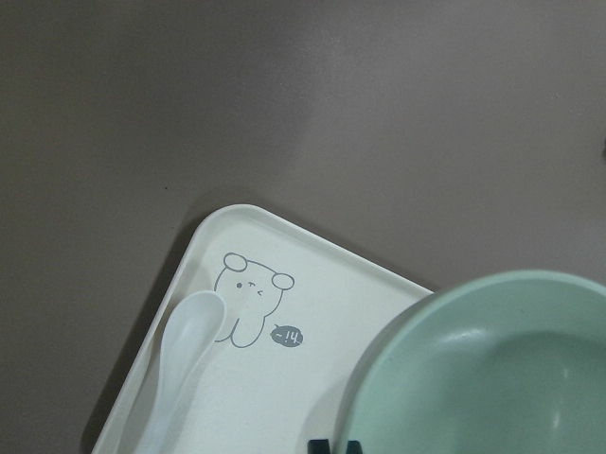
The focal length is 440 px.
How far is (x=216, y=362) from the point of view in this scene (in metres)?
0.316

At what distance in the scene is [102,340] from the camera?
0.279 meters

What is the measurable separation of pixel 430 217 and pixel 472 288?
208mm

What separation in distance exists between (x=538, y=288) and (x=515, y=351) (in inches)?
1.23

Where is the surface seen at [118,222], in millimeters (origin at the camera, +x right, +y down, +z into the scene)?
(-114, -4, 272)

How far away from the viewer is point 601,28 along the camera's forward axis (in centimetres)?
45.5

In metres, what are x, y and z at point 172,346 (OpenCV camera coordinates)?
(-0.085, 0.076, 0.287)

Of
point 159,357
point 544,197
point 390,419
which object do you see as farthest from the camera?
point 544,197

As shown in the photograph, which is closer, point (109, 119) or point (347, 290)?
point (109, 119)

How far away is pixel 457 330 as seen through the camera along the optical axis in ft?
0.646

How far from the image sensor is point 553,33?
0.423 m

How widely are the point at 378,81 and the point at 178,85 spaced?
0.502ft

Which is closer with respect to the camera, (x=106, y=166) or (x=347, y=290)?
(x=106, y=166)

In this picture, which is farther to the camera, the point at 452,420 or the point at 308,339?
the point at 308,339

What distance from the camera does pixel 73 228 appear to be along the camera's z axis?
0.856 ft

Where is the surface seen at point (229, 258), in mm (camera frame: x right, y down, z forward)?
(-52, 20, 307)

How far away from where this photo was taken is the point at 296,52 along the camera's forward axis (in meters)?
0.306

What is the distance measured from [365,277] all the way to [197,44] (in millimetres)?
215

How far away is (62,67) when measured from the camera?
24.5 centimetres

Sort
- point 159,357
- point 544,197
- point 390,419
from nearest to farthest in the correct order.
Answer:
point 390,419 → point 159,357 → point 544,197

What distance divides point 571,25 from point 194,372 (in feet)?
1.552

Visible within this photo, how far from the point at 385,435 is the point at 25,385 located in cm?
21.5

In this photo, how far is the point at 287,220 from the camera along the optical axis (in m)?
0.325
